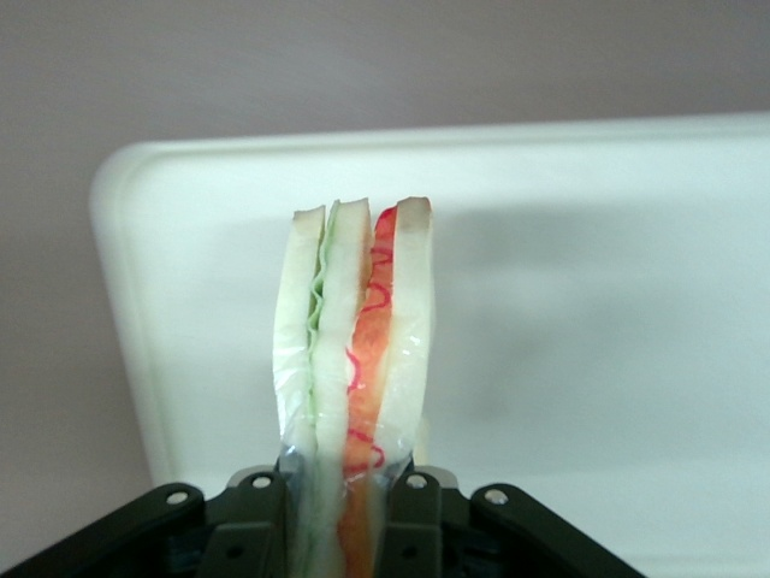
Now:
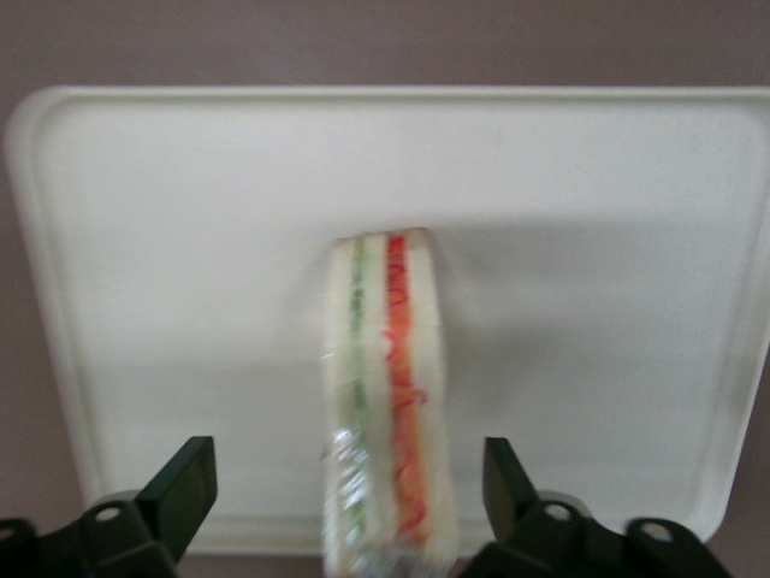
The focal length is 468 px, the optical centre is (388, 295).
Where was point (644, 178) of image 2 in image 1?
[752, 209]
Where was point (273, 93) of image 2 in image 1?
[361, 137]
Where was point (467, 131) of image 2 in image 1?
[562, 168]
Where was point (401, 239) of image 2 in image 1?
moved
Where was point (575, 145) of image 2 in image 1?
[677, 177]
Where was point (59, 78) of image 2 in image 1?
[144, 131]
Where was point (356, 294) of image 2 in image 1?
moved
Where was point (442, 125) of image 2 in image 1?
[536, 163]
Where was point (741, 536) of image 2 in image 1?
out of view
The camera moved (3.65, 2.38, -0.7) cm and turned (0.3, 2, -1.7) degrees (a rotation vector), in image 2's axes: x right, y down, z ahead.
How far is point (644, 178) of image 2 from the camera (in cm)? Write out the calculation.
Match in image 1: (752, 209)
Lens distortion: small
Without the rotation = (752, 209) rotated by (-0.3, -2, 1.7) degrees = (728, 224)
Shift in x = 728 - 644 = 84 px
Pixels from centre = 728 - 388 = 340 px
Depth = (focal length * move right - pixels from centre * move ahead) / shift = (468 * 3.65 - 340 * (-0.7)) / 84 = (1708.2 - (-238)) / 84 = 1946.2 / 84 = 23.2 cm
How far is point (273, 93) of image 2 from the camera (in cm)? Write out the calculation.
Match in image 1: (361, 137)
Lens distortion: small
Without the rotation = (361, 137) rotated by (-0.3, -2, 1.7) degrees = (349, 138)
Shift in x = 349 - 273 = 76 px
Pixels from centre = 349 - 388 = -39 px
Depth = (focal length * move right - pixels from centre * move ahead) / shift = (468 * 3.65 - (-39) * (-0.7)) / 76 = (1708.2 - 27.3) / 76 = 1680.9 / 76 = 22.1 cm
